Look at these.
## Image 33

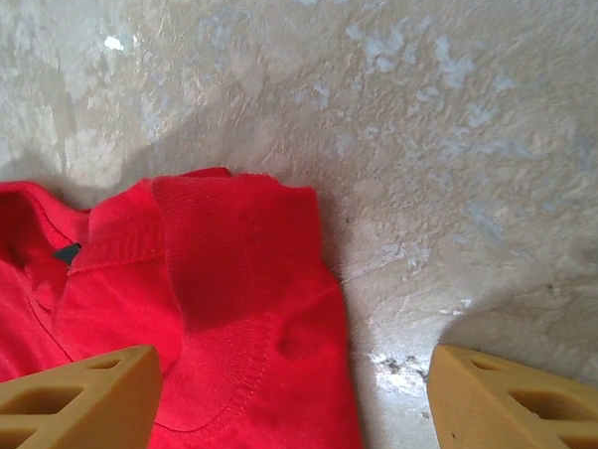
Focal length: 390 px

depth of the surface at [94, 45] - 133 mm.
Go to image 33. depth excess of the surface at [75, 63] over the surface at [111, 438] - 71 mm.
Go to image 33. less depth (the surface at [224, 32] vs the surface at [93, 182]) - The surface at [224, 32].
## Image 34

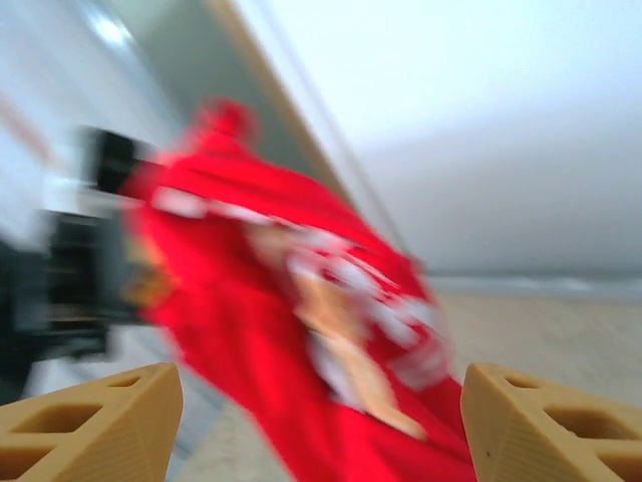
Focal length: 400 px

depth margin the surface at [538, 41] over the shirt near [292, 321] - 263 mm.
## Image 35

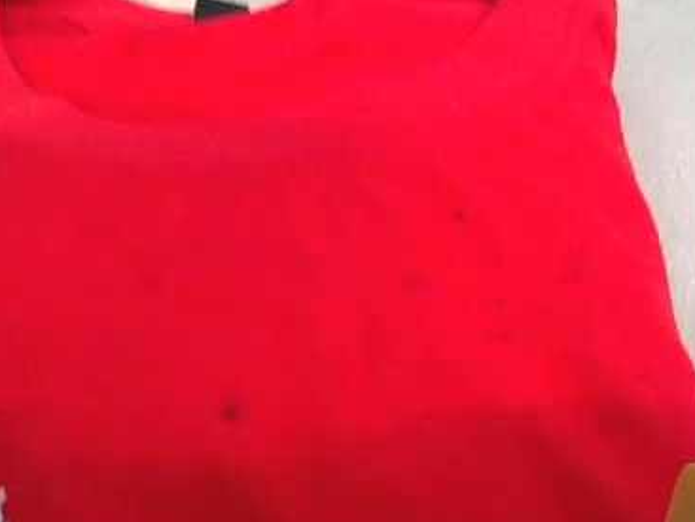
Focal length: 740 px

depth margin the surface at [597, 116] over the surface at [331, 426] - 44 mm.
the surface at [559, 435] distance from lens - 125 mm.
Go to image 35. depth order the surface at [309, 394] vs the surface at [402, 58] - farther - The surface at [402, 58].
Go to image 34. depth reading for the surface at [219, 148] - 197 mm.
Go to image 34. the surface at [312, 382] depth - 227 mm.
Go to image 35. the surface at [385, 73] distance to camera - 179 mm.
